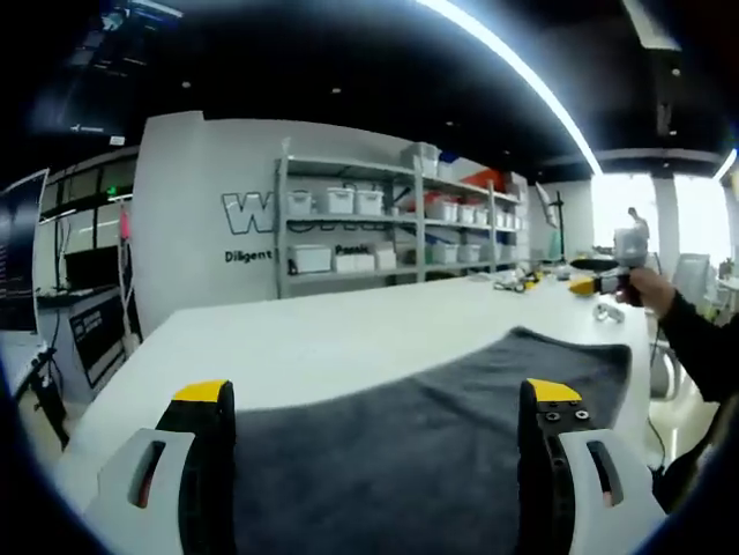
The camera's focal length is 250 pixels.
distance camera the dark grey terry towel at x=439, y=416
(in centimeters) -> 26.8 cm
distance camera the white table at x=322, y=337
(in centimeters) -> 58.3 cm
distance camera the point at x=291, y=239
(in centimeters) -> 262.3 cm
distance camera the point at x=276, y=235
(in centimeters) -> 249.3 cm
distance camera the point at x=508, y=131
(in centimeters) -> 286.3 cm
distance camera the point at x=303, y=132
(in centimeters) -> 252.4 cm
